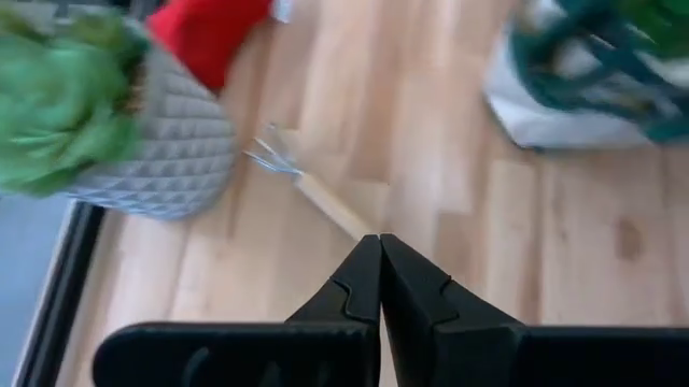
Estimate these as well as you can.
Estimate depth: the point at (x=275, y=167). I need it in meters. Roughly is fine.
0.33
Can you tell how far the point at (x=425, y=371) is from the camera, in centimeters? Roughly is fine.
6
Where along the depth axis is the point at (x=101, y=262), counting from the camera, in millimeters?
340
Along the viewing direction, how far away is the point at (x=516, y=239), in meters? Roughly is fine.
0.29
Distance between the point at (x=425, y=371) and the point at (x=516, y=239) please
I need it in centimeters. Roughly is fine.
26
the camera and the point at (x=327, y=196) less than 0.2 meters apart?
no
